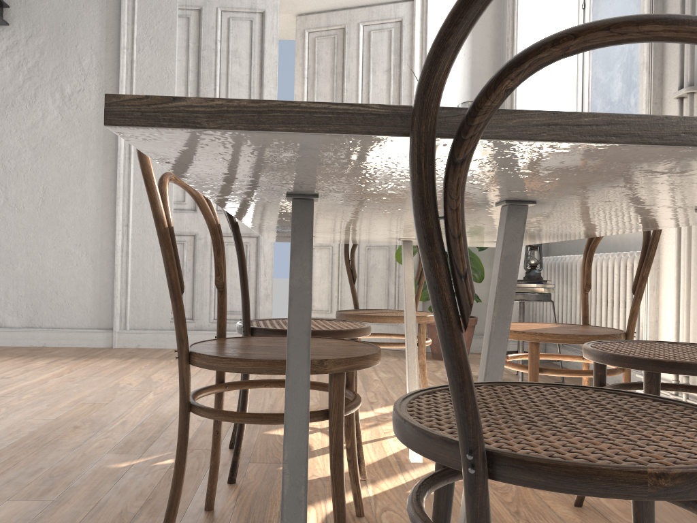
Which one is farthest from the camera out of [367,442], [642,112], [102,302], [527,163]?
[102,302]

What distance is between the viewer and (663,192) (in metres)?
0.90

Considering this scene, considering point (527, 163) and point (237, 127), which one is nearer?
point (237, 127)

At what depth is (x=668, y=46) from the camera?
2.56m

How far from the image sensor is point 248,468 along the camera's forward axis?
6.18 feet

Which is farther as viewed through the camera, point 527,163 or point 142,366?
point 142,366

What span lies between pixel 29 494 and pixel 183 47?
3.92 metres

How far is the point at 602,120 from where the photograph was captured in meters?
0.58

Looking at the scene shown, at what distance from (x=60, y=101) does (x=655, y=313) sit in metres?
4.34

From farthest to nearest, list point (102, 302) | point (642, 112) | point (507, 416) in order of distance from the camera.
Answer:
point (102, 302), point (642, 112), point (507, 416)

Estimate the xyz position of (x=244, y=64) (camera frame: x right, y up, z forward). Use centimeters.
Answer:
(-83, 160, 477)

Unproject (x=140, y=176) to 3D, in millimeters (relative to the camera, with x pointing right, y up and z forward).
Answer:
(-1611, 702, 4677)

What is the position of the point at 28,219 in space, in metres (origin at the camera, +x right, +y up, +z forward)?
(-2.45, 0.36, 4.62)

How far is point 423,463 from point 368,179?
1.39 metres

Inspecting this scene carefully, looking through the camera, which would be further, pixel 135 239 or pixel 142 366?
pixel 135 239

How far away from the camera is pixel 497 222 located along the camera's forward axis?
1.47 meters

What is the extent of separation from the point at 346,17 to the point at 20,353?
11.8ft

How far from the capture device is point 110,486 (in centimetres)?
171

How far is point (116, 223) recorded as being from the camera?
15.1 feet

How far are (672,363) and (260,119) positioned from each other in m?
1.09

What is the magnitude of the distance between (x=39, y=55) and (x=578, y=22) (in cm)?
410

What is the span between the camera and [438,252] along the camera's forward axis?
56cm

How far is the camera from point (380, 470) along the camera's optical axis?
1.89 meters
